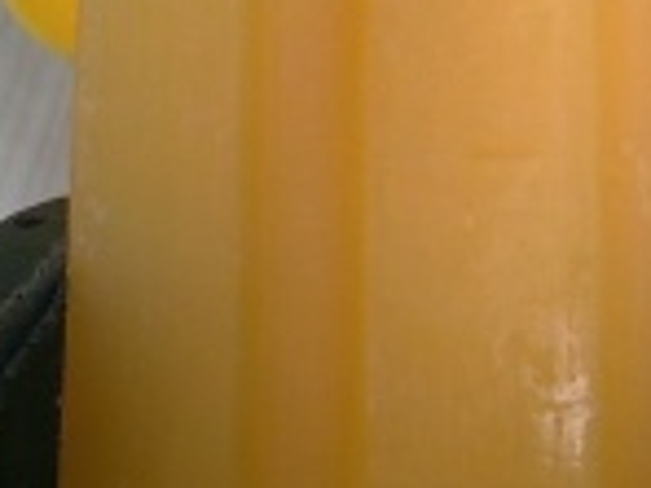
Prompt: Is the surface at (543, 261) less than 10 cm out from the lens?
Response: yes

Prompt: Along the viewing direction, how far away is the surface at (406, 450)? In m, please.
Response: 0.074 m

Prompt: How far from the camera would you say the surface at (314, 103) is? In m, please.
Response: 0.076 m

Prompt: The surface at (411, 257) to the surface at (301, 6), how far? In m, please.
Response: 0.022 m

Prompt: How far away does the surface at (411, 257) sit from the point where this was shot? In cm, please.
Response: 7.5 cm

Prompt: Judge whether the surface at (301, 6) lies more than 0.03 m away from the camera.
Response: yes

